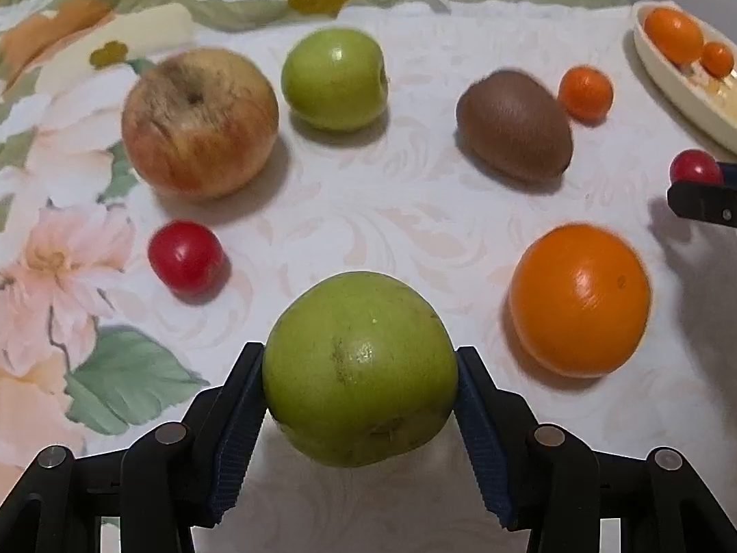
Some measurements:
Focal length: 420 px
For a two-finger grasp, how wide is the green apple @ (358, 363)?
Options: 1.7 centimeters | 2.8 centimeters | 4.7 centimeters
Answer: 4.7 centimeters
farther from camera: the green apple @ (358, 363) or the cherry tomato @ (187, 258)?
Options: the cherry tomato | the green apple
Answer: the cherry tomato
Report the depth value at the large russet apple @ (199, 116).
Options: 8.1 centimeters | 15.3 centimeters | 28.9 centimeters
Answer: 15.3 centimeters
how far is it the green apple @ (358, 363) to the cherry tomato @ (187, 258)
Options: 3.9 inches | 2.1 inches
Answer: 3.9 inches
